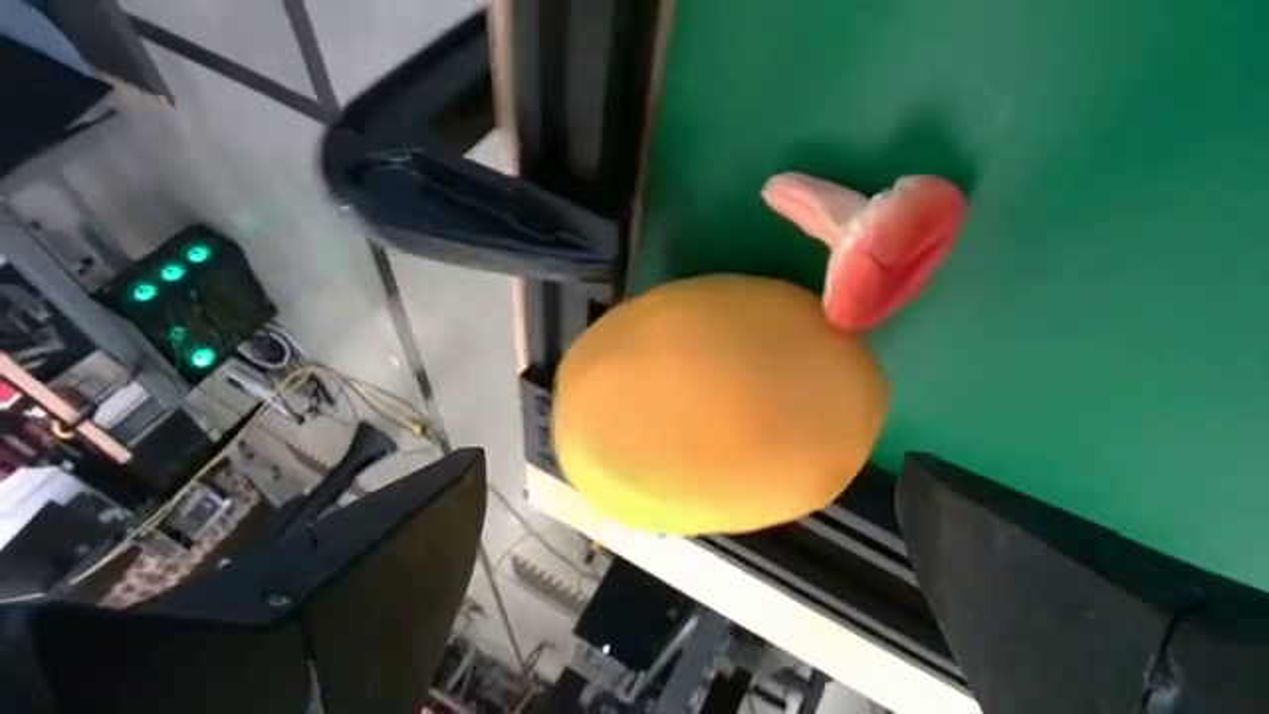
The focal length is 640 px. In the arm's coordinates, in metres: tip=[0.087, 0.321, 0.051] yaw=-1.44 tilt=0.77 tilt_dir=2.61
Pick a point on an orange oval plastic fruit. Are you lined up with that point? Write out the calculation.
Orange oval plastic fruit: at (720, 395)
Going straight down, the gripper lands at: (729, 423)
Error right in the image ~ -0.004 m
Error up in the image ~ 0.003 m
Image right, in the arm's axes = (cos(yaw), sin(yaw)) = (cos(-1.44), sin(-1.44)) = (0.130, -0.991)
Image up, in the arm's axes = (-sin(yaw), cos(yaw)) = (0.991, 0.130)
Move = error right * image right + error up * image up = -0.004 * (0.130, -0.991) + 0.003 * (0.991, 0.130) = (0.002, 0.004) m
Target = tip + move = (0.087, 0.321) + (0.002, 0.004) = (0.089, 0.325) m
Length of the move = sqrt(0.002**2 + 0.004**2) = 0.004 m
Lined up (within 0.02 m)? 0.004 < 0.02, so yes
